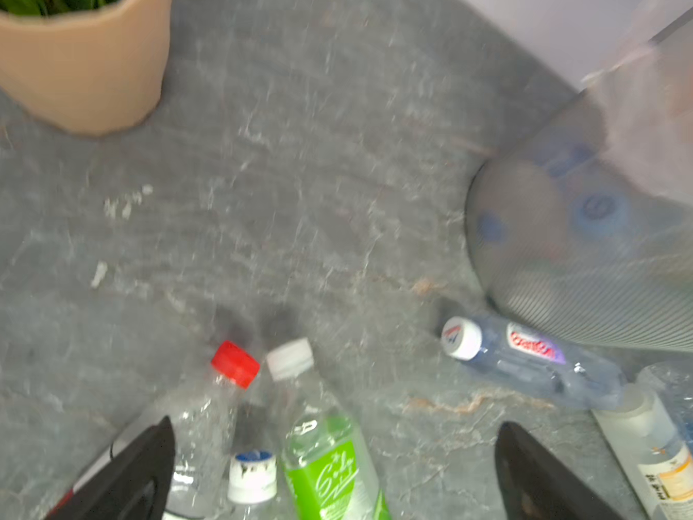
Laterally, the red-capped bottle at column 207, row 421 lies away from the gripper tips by 7 centimeters left.
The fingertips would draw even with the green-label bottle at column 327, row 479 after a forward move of 7 centimeters.
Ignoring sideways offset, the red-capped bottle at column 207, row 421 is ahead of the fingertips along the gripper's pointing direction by 9 centimeters.
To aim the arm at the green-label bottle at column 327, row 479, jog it 0 centimeters right and 13 centimeters down.
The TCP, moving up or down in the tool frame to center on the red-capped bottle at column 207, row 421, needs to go 10 centimeters down.
